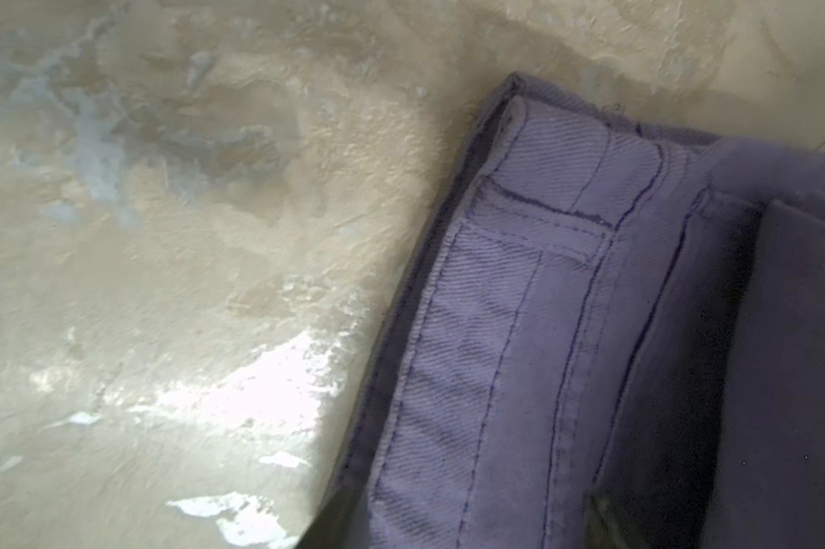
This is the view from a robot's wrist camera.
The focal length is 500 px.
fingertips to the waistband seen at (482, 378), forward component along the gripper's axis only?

approx. 6.5 centimeters

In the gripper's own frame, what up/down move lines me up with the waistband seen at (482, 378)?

down 2.6 centimeters

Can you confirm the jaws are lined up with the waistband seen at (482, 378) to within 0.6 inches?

nope

